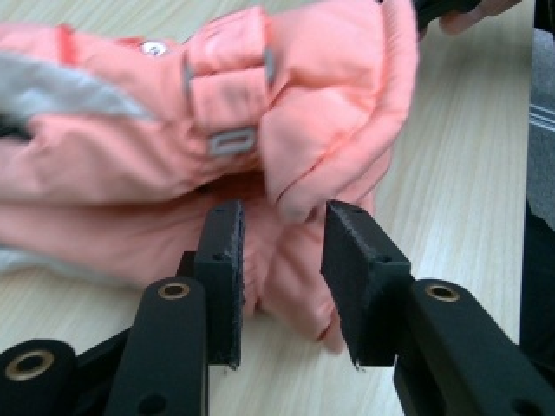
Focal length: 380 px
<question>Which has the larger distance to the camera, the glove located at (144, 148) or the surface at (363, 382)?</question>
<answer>The surface at (363, 382).</answer>
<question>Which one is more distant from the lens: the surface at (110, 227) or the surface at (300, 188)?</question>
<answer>That's the surface at (110, 227).</answer>
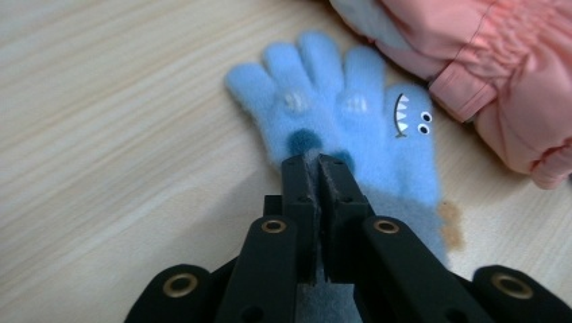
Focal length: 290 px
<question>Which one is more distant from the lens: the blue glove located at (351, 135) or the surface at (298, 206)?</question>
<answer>That's the blue glove located at (351, 135).</answer>
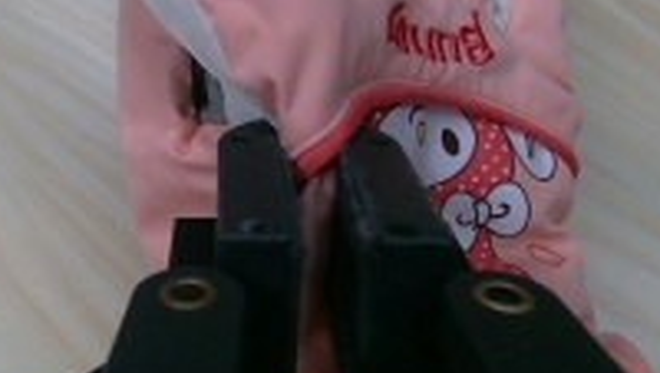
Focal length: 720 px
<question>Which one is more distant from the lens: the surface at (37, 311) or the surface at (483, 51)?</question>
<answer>That's the surface at (37, 311).</answer>
